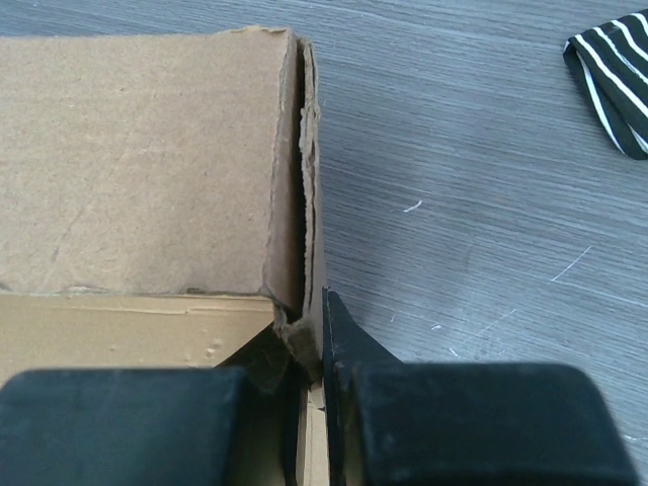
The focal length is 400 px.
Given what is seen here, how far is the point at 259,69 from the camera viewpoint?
0.07 meters

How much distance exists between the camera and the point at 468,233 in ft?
0.76

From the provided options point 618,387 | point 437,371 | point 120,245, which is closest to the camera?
point 437,371

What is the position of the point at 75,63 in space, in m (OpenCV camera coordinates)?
(-0.048, -0.036, 0.077)

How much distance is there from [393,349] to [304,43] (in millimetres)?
196

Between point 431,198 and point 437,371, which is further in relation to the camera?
point 431,198

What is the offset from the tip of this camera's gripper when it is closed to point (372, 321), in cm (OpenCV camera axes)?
(3.5, 2.7, 9.3)

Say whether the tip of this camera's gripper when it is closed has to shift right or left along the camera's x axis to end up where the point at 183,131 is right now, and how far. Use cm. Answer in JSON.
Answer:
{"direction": "left", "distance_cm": 2.1}

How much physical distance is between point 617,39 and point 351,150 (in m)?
0.15

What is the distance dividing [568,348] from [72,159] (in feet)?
0.81

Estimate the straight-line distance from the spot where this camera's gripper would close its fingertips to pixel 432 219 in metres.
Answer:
0.12

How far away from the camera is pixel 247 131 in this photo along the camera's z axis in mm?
69

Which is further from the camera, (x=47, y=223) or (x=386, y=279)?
(x=386, y=279)

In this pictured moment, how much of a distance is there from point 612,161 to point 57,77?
0.26m

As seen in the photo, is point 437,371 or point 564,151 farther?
point 564,151

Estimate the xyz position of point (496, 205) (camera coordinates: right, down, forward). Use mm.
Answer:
(103, -25, 229)

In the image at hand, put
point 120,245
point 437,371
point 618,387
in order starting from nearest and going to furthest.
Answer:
point 437,371, point 120,245, point 618,387

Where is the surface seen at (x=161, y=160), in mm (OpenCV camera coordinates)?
(-26, -15, 67)

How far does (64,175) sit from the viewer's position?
6.7cm

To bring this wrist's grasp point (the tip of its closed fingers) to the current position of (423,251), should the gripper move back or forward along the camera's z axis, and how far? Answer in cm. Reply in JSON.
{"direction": "forward", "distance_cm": 8.8}

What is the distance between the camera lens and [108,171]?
0.218 ft

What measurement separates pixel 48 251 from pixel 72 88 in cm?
3.4

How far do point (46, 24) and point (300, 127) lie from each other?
33.0 centimetres

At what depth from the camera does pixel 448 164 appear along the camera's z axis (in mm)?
235

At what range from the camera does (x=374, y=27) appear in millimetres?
245

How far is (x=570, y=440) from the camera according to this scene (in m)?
0.03

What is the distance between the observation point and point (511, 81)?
228 millimetres
